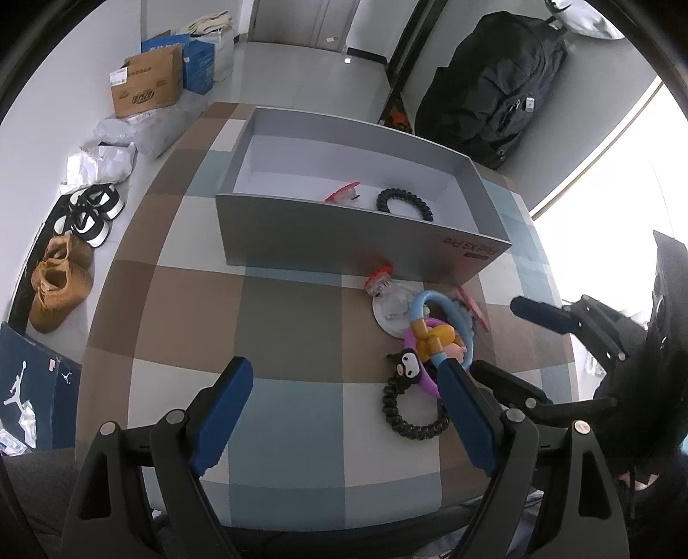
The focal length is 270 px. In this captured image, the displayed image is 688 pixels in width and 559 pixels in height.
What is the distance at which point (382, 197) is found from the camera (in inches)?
8.25

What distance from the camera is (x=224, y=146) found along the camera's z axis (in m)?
0.200

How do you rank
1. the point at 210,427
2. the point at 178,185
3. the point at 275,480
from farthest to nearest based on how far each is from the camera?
1. the point at 178,185
2. the point at 275,480
3. the point at 210,427

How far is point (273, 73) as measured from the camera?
1109 millimetres

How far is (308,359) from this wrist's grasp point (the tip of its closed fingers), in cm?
2.6

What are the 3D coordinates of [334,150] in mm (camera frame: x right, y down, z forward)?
(-7, -111, 185)

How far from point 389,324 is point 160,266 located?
15.5cm

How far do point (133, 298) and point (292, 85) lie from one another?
57.69 inches

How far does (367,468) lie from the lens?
0.127 m

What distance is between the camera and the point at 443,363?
104 mm

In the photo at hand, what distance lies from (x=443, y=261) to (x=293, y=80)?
5.025ft

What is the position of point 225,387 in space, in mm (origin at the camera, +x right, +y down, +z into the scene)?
(-42, 33, 84)

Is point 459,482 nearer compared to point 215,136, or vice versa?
point 459,482

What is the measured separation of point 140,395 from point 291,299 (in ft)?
0.365

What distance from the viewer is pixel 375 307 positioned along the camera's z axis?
16.9 cm

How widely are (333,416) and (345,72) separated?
1.969 meters

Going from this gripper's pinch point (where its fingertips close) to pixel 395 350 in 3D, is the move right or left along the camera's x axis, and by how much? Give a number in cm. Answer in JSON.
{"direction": "right", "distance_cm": 3.3}

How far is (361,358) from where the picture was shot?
15.6cm

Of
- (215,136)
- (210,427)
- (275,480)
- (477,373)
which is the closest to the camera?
(210,427)

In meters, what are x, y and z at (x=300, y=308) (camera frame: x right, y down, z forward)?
(-0.026, 0.009, 0.159)

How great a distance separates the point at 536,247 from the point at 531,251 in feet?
0.072

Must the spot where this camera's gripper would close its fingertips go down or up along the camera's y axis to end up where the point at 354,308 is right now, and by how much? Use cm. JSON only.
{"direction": "up", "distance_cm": 2.5}

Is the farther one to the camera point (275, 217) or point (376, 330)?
point (376, 330)

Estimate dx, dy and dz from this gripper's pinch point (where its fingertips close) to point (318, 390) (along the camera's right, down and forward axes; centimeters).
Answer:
(-1.3, 2.0, 1.1)

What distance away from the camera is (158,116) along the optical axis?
59.2cm

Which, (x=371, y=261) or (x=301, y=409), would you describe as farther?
(x=371, y=261)

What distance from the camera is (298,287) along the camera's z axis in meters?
0.165
